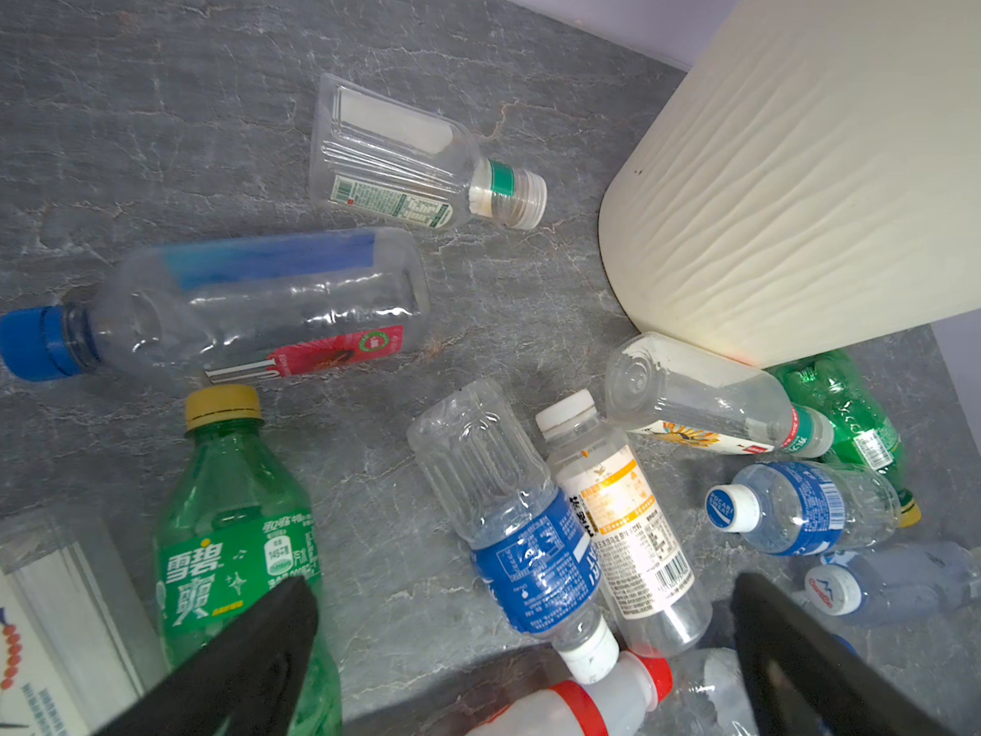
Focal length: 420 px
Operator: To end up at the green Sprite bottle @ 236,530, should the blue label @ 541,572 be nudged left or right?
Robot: Left
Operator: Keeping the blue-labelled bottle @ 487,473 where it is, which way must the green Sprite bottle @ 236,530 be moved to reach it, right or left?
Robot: Right
